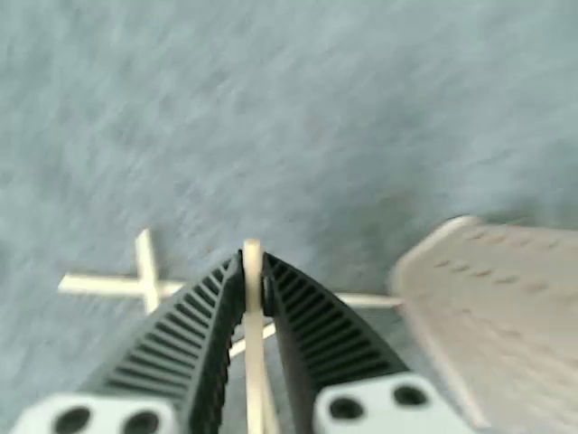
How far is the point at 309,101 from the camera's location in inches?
9.55

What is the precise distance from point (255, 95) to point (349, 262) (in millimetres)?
116

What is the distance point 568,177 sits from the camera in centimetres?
29.3

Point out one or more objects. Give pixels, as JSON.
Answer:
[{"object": "wooden chopstick", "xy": [251, 344]}]

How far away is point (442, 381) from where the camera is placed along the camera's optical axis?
0.272 meters

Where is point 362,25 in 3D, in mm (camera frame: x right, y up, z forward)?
(45, 116, 247)

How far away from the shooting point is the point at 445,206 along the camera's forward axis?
0.269 metres

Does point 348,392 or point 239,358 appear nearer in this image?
point 348,392

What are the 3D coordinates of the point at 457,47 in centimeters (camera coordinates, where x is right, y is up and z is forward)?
(10.9, 11.0, 26.4)

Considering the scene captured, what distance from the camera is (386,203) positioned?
258mm

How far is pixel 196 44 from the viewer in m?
0.225

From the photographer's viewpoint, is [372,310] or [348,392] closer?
[348,392]

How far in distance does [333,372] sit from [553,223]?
27.5 cm

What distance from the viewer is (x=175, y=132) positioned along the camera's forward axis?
0.738ft

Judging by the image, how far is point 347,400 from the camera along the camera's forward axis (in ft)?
0.241

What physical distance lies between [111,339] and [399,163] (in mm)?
198

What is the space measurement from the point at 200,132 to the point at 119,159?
45 mm

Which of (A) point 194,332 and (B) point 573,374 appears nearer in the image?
(A) point 194,332
